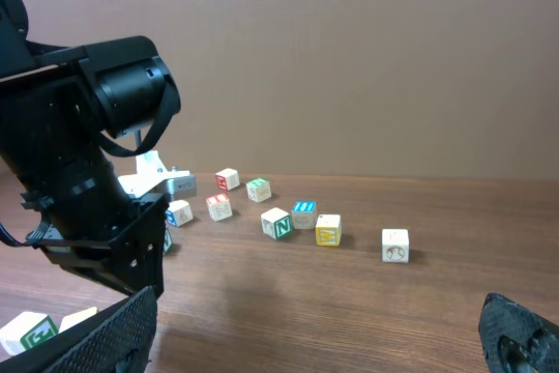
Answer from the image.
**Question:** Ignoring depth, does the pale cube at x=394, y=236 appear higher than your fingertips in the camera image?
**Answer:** yes

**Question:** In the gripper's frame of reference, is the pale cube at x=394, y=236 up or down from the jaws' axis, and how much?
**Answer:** down: 14.9 centimetres

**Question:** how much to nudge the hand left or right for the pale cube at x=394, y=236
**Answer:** right: 8.8 centimetres

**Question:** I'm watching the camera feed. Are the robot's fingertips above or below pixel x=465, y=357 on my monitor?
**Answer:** above

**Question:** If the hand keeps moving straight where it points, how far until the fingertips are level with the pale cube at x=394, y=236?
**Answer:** 26.6 centimetres

